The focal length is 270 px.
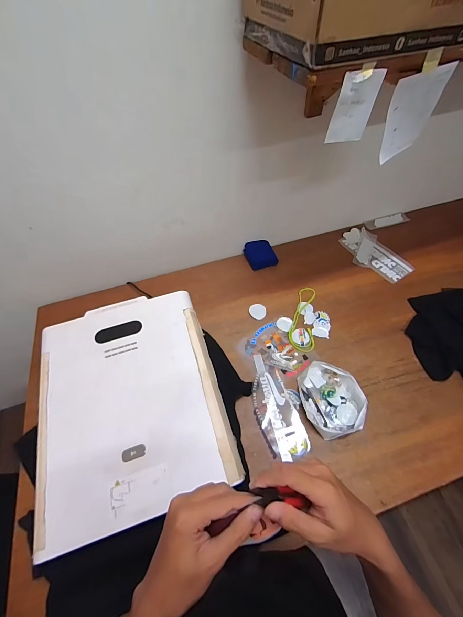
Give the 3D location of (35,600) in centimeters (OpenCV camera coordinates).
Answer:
(-40.5, 60.2, 56.3)

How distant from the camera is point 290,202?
1.03m

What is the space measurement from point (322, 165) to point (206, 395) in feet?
2.83

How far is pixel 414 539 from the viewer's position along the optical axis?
3.995 feet

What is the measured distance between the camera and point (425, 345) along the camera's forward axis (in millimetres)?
847

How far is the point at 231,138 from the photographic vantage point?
860 mm

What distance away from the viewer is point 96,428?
60.0cm

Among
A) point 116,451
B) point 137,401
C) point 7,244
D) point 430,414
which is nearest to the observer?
point 116,451

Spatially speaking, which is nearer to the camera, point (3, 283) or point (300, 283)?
point (300, 283)

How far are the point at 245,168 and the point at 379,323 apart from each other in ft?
2.27

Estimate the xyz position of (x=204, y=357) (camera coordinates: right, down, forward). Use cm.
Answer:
(-6.8, 12.3, 69.0)

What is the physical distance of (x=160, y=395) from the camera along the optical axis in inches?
24.89

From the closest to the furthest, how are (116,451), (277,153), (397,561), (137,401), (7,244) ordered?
(397,561) < (116,451) < (137,401) < (277,153) < (7,244)

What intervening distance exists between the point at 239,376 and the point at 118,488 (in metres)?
0.41

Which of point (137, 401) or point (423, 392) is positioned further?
point (423, 392)

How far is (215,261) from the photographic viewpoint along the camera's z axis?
112.4 centimetres

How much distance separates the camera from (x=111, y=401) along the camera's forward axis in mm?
633

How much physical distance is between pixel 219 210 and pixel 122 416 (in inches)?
29.25

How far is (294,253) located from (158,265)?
1.797ft

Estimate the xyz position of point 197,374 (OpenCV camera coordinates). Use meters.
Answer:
(-0.082, 0.159, 0.657)

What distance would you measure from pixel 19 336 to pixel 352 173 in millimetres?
1882

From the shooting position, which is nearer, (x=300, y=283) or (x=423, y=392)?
(x=423, y=392)

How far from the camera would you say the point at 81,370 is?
668 mm
